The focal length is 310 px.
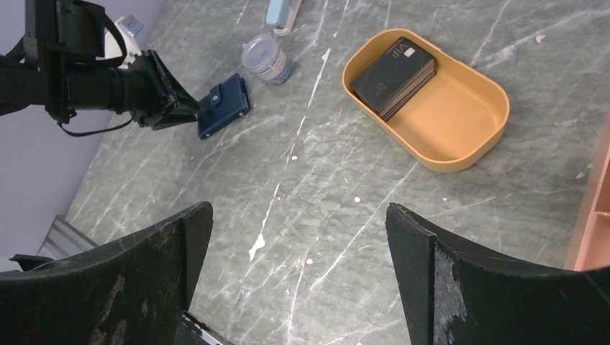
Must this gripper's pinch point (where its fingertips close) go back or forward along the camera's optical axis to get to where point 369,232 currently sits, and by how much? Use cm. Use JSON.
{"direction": "forward", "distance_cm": 20.9}

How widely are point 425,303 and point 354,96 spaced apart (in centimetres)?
30.1

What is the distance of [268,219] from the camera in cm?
42.6

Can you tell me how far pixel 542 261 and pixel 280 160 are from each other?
12.55 inches

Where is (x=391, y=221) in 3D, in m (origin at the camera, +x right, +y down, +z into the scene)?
(0.036, 0.022, 0.138)

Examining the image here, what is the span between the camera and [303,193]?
41.3 cm

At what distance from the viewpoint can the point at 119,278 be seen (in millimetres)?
78

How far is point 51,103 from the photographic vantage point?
0.342 meters

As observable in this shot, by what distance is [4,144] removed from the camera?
579mm

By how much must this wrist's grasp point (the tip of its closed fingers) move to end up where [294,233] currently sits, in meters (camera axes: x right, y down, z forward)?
(-0.015, 0.061, 0.253)

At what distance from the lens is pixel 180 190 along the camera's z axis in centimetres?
52.4

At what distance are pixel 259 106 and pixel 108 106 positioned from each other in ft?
0.677

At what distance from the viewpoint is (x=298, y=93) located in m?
0.470

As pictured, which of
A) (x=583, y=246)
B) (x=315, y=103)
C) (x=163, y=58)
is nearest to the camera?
(x=583, y=246)

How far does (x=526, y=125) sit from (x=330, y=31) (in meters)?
0.301

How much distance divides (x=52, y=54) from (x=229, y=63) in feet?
0.899

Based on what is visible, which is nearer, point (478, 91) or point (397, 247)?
point (397, 247)

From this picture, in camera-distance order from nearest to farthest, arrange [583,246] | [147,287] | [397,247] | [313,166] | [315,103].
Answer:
[147,287]
[397,247]
[583,246]
[313,166]
[315,103]

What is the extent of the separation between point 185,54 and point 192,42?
30mm

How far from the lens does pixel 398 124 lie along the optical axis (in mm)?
376

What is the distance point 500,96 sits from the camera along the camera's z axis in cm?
30.5

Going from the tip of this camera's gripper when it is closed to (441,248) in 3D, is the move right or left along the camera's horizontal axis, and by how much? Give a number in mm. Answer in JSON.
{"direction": "right", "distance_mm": 42}

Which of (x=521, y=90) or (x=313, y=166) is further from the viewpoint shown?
(x=313, y=166)

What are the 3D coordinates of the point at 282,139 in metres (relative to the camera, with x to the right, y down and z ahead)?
(-0.041, -0.046, 0.457)

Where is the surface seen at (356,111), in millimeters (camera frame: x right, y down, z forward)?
(61, -79, 414)

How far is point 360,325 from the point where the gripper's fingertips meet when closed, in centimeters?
24.2

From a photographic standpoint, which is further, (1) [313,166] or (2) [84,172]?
(2) [84,172]
